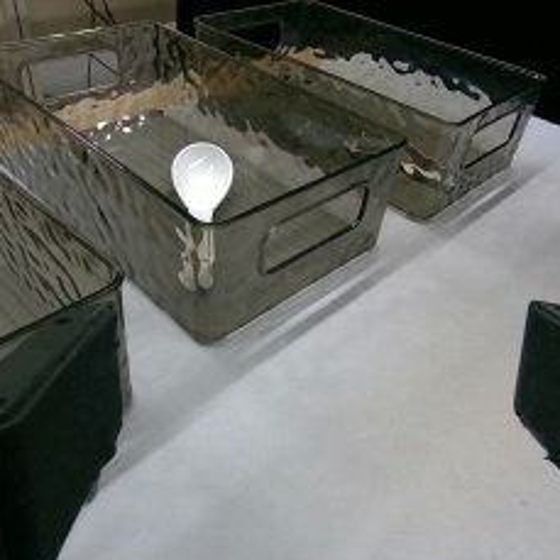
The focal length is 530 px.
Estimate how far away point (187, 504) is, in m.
0.21
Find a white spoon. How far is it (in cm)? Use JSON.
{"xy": [201, 165], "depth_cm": 37.3}
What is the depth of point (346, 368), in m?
0.27
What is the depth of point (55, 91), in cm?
40.9
